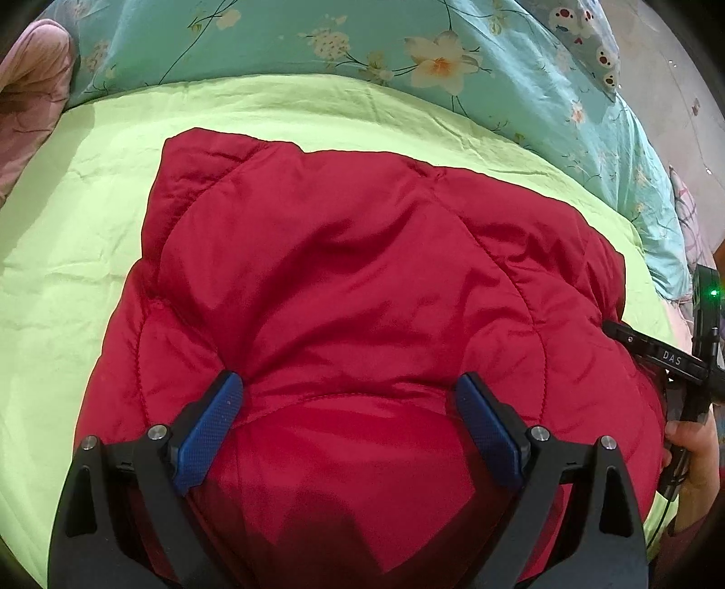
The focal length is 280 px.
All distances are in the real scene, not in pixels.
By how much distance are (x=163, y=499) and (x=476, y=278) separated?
0.150m

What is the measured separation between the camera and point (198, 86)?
0.815ft

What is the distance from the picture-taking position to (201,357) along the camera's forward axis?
4.35 inches

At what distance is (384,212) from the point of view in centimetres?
12.5

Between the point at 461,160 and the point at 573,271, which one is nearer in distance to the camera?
the point at 573,271

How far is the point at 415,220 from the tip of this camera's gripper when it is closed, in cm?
7.9

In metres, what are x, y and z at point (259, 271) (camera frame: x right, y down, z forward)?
(-0.037, -0.010, 0.110)

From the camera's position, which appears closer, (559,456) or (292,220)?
(559,456)

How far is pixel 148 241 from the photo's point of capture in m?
0.117

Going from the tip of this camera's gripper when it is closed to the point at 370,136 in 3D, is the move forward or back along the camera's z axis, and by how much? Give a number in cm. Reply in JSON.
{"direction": "forward", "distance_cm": 16.5}

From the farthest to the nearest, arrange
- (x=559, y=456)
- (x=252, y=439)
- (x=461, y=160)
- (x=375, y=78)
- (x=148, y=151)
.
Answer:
1. (x=461, y=160)
2. (x=375, y=78)
3. (x=148, y=151)
4. (x=252, y=439)
5. (x=559, y=456)

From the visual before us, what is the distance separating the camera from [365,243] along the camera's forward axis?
12.3cm

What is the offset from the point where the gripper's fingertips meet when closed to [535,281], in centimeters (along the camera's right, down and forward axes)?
(10.9, -4.4, 0.6)

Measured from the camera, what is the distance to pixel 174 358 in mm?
107

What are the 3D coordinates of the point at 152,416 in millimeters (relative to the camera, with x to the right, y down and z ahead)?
(-84, 51, 90)

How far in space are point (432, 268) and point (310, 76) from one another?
0.320m

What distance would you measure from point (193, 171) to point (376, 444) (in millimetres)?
153

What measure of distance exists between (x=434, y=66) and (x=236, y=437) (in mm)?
443

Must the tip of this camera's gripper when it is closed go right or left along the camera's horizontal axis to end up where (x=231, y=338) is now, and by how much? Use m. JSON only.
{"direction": "left", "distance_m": 0.049}

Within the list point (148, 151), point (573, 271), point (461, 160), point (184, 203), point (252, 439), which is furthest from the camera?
point (461, 160)

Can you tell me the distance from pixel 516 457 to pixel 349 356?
0.252ft

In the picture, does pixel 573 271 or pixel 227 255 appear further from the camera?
pixel 573 271

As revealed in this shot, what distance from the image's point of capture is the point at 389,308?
12.0 centimetres

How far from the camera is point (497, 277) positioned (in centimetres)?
13.2

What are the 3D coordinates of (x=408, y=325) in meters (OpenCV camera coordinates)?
(0.026, 0.012, 0.121)

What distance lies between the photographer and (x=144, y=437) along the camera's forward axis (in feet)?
0.201
